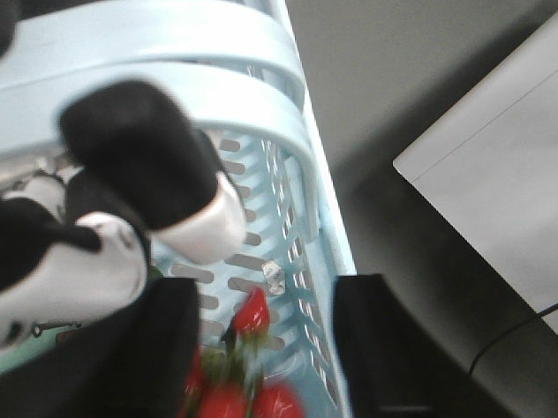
- distant one of the surface at (58, 266), the surface at (478, 91): the surface at (478, 91)
- nearer of the surface at (169, 158) and the surface at (488, 309): the surface at (169, 158)
- nearer of the surface at (482, 294) and the surface at (137, 96): the surface at (137, 96)
- distance camera to the surface at (372, 169): 141.9 cm
- line length the surface at (58, 266) to the surface at (137, 96): 4.7 cm
- direct distance the surface at (169, 158)–the surface at (478, 91): 73.3 cm
